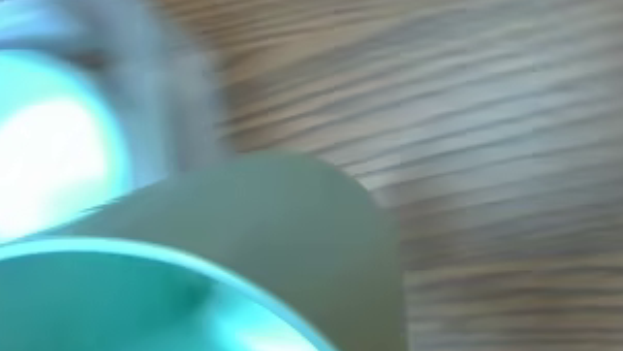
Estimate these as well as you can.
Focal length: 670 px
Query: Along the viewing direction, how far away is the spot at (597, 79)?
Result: 29 cm.
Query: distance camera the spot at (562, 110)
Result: 29 cm.
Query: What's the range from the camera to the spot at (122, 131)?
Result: 32 cm.
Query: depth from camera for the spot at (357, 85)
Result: 32 cm.
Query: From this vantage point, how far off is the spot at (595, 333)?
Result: 29 cm.
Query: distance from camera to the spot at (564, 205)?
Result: 29 cm.
